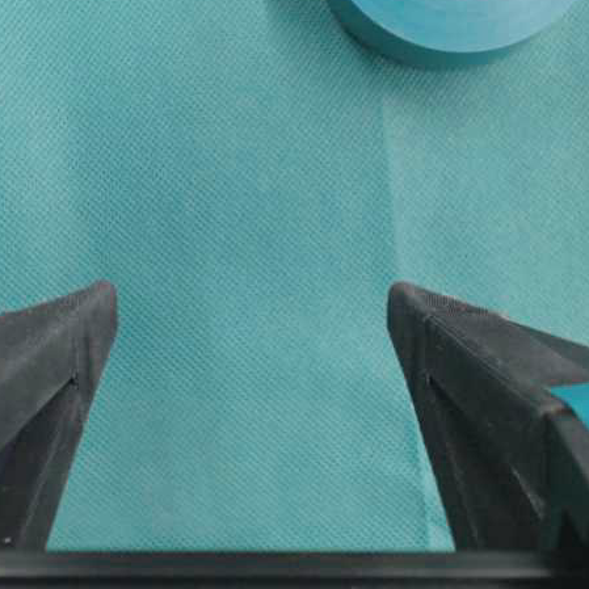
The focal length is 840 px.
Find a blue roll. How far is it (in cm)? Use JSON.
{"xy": [429, 12], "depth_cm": 20.0}
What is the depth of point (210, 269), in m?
0.218
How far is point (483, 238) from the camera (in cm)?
21.8
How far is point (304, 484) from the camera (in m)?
0.216
